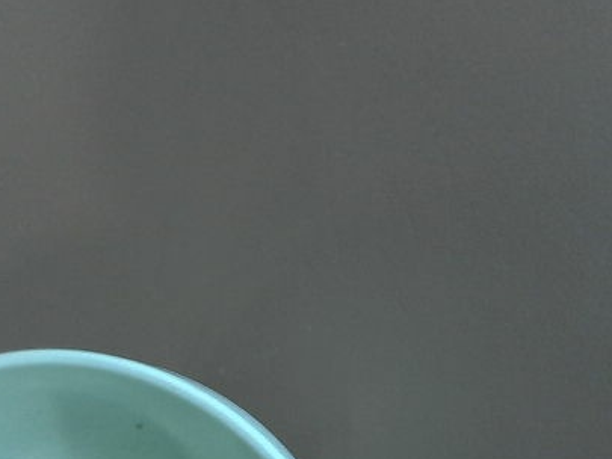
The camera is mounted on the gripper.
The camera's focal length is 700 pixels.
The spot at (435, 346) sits 0.193 m from the camera.
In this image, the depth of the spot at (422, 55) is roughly 0.198 m.
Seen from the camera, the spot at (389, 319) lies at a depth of 0.198 m.
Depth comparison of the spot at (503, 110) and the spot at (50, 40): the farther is the spot at (50, 40).
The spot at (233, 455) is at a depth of 0.189 m.
